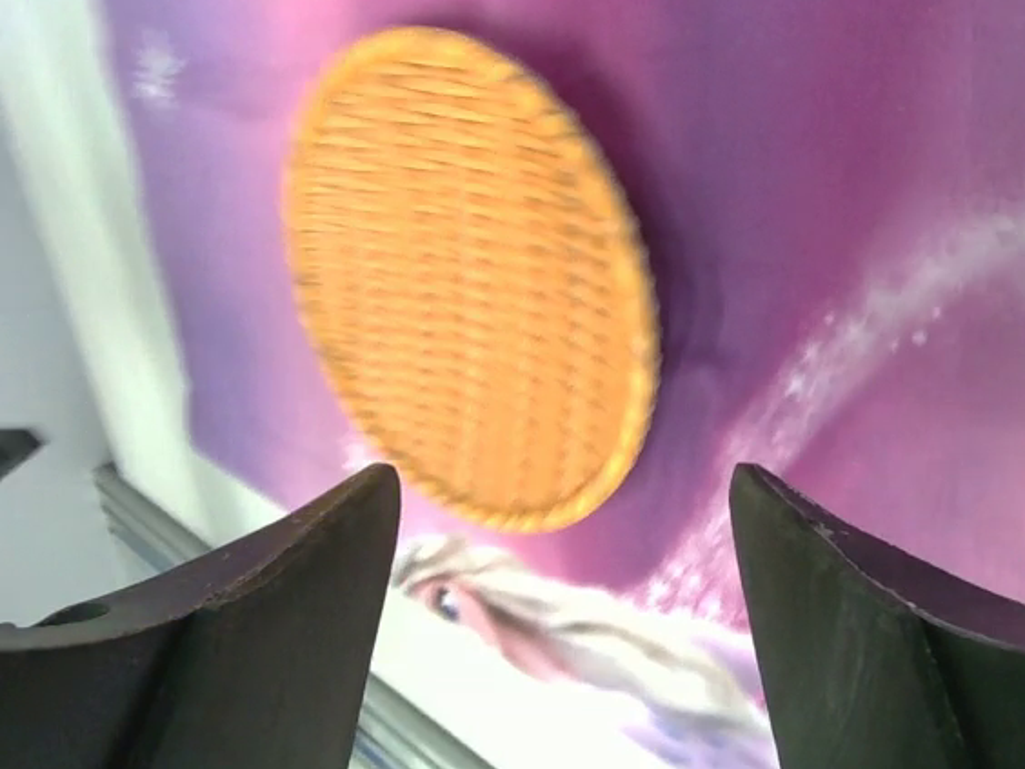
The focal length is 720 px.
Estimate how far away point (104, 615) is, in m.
0.073
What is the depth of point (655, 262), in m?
0.210
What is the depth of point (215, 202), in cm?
35.7
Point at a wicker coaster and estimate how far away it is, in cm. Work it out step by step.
Position in the image: (469, 262)
Opposite edges: (354, 45), (589, 513)
Apparent span = √((589 − 354)² + (513 − 45)²) = 524 px
True span ≈ 17.4 cm
Depth = focal length × true span ÷ apparent span = 720 × 17.4 ÷ 524 = 23.9 cm
